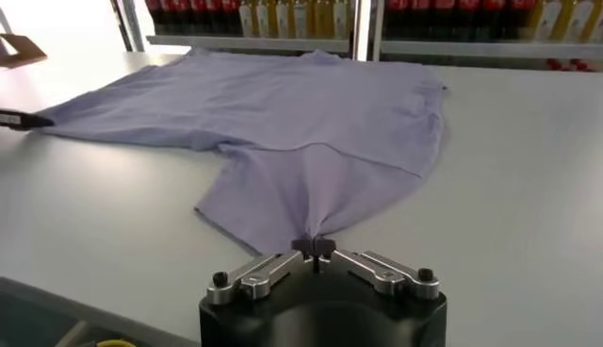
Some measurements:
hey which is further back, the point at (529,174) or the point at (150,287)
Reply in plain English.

The point at (529,174) sits farther back.

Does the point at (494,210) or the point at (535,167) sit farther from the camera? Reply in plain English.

That's the point at (535,167).

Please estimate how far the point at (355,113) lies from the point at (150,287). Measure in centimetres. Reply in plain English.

Estimated: 32.2 cm.

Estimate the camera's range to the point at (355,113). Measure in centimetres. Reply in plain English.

Around 43.2 cm.

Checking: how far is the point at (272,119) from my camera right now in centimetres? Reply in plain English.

Maybe 42.8 cm.

